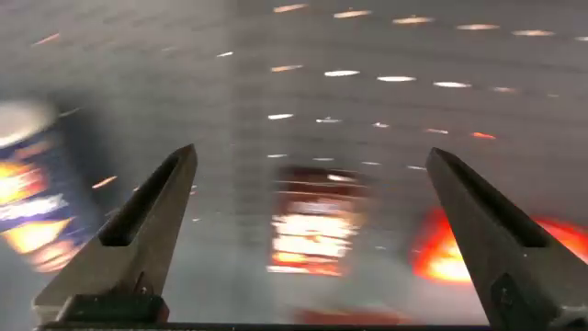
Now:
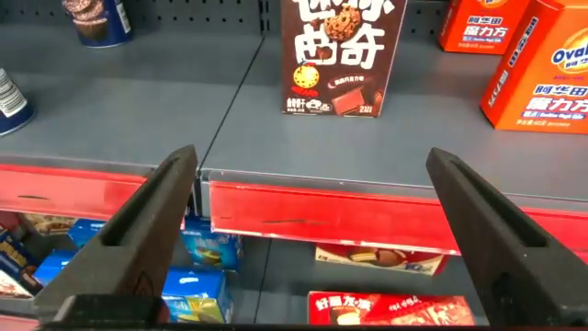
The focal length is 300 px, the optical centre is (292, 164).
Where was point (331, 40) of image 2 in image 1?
out of view
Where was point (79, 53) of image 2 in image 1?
hidden
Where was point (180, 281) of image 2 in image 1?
out of view
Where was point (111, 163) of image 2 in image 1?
out of view
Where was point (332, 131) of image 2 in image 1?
out of view
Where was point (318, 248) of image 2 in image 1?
out of view
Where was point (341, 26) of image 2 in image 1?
out of view
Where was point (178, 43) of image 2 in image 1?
hidden
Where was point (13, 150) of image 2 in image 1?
out of view
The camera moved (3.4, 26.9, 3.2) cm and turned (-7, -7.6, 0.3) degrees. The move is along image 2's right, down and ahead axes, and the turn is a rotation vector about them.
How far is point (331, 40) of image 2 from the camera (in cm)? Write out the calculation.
Match in image 1: out of view, so can't triangulate
Depth by eye ≈ 24.0 cm
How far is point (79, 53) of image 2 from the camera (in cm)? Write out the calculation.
Match in image 1: hidden, so can't triangulate
Depth by eye ≈ 40.1 cm
